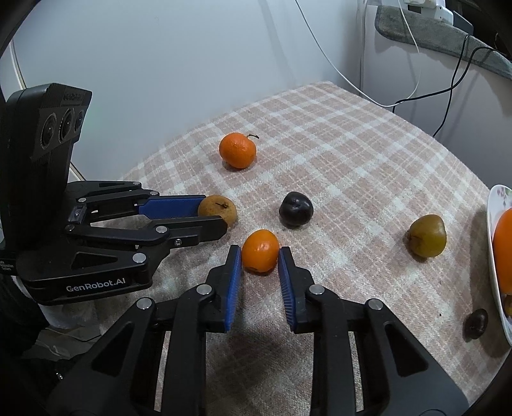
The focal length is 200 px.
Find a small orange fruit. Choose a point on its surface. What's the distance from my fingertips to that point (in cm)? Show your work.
Where the fingertips would meet: at (259, 256), depth ~ 12.9 cm
Small orange fruit: at (260, 250), depth ~ 11.8 cm
Ahead = object depth - fingertip depth = 11.8 - 12.9 = -1.1 cm
Right of the fingertips ~ 0.1 cm
Down from the fingertips ~ -0.7 cm
Distance = sqrt(ahead**2 + right**2 + down**2) = sqrt((-1.1)**2 + 0.1**2 + (-0.7)**2) = 1.3 cm
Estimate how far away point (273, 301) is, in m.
0.114
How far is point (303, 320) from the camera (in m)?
0.065
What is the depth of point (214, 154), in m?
0.218
